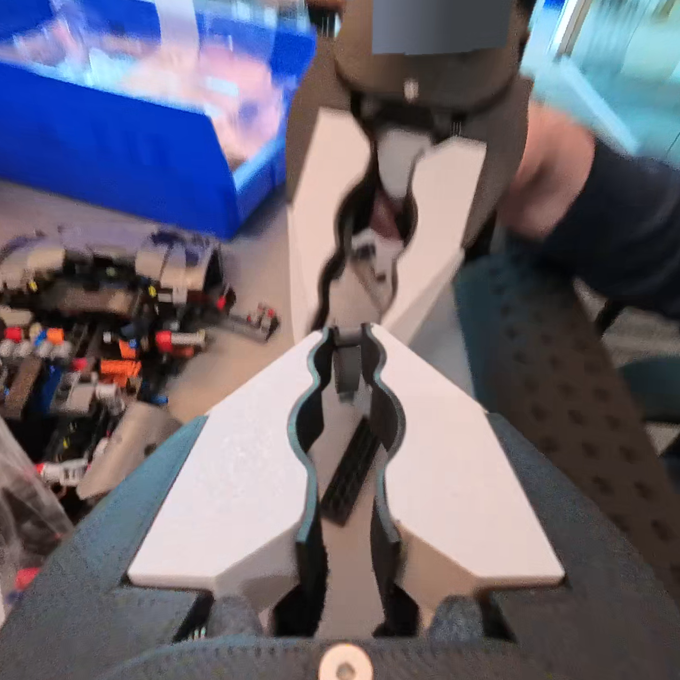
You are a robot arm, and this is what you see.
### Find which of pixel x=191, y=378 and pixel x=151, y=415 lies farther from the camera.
It's pixel x=191, y=378.

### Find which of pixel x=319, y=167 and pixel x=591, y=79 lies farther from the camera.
It's pixel x=591, y=79.

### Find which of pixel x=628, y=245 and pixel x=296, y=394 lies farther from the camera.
It's pixel x=628, y=245.

